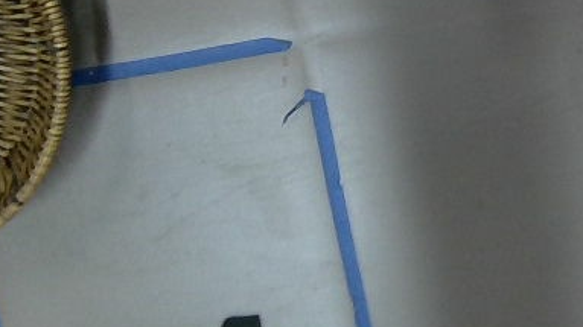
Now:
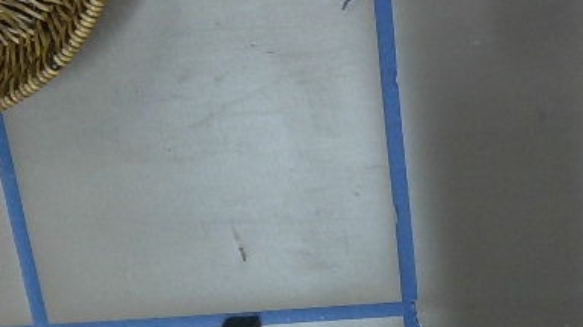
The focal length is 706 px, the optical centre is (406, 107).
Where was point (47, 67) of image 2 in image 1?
[10, 204]
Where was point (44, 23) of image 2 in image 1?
[7, 159]
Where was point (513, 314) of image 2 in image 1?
out of view
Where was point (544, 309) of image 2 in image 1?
out of view
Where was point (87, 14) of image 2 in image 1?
[44, 152]
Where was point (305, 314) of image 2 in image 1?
out of view
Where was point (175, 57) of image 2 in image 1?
[133, 178]
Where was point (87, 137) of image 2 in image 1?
[56, 258]
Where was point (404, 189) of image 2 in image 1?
[356, 281]
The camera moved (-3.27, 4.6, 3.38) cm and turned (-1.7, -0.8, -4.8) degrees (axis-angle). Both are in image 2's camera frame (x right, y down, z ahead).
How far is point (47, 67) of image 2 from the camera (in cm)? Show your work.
Same point in image 1: (10, 204)
Lens distortion: small
Without the rotation = (10, 204) rotated by (1.7, 0.8, 4.8) degrees = (18, 149)
Disparity in y = 149 − 67 = 82 px
Pixels from centre = 149 − 107 = 42 px
Depth = (focal length × move down − pixels from centre × move ahead) / disparity = (706 × 4.6 − 42 × 3.38) / 82 = (3247.6 − 141.96) / 82 = 3105.64 / 82 = 37.9 cm
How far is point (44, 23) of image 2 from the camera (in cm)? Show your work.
Same point in image 1: (7, 159)
Lens distortion: small
Without the rotation = (7, 159) rotated by (1.7, 0.8, 4.8) degrees = (18, 105)
Disparity in y = 105 − 23 = 82 px
Pixels from centre = 105 − 107 = -2 px
Depth = (focal length × move down − pixels from centre × move ahead) / disparity = (706 × 4.6 − (-2) × 3.38) / 82 = (3247.6 − (-6.76)) / 82 = 3254.36 / 82 = 39.7 cm
